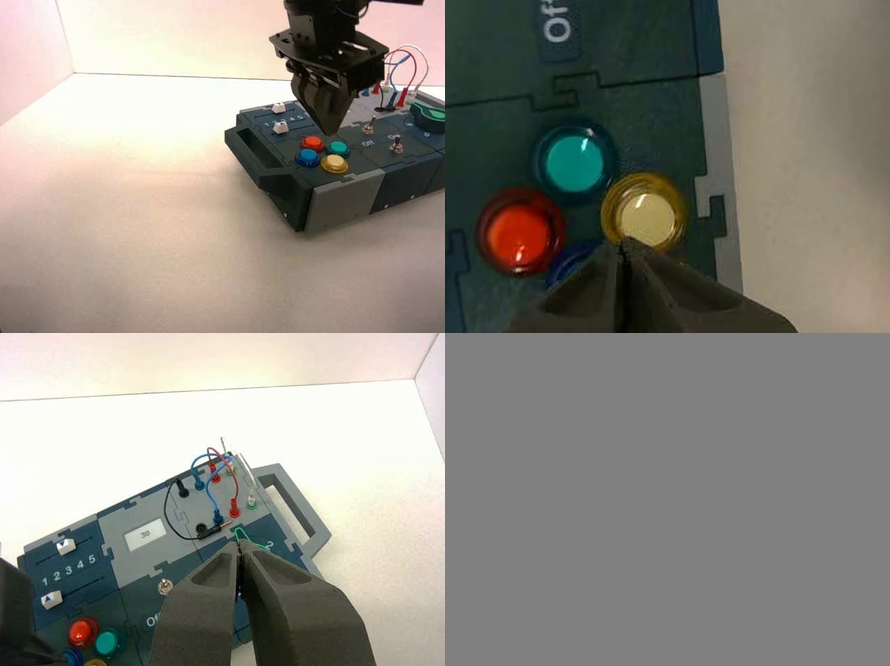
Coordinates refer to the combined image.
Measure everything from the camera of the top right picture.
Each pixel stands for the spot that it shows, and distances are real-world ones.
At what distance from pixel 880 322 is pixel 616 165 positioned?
8.80 inches

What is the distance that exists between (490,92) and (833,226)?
217mm

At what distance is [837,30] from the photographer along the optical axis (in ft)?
0.94

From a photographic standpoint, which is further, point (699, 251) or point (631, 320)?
point (699, 251)

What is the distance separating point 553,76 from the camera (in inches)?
6.72

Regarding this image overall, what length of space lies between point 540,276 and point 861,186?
20.4 centimetres

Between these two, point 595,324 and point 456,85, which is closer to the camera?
point 595,324

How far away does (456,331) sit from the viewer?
0.560 ft

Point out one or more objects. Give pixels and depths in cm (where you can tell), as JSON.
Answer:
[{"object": "yellow button", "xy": [644, 213], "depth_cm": 17.6}, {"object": "blue button", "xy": [569, 260]}]

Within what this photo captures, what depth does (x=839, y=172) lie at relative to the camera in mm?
297

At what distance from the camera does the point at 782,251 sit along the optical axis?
29.4cm

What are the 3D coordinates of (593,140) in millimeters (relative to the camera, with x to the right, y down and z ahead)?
(-27, -9, 169)

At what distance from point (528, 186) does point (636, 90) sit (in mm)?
54

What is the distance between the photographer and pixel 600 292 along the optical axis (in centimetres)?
9.7

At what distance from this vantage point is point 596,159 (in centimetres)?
17.0

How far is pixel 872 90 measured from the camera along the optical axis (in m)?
0.30

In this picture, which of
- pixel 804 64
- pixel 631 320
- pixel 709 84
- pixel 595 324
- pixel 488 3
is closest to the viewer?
pixel 595 324

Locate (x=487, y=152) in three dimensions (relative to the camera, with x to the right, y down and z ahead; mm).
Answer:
(-66, -5, 168)
